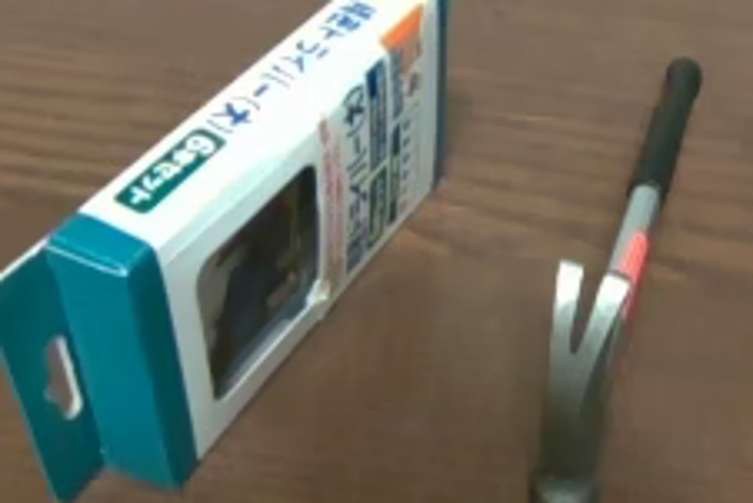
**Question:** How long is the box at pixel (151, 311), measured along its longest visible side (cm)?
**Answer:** 14.4 centimetres

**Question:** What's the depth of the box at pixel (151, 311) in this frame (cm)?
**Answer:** 22.4 centimetres

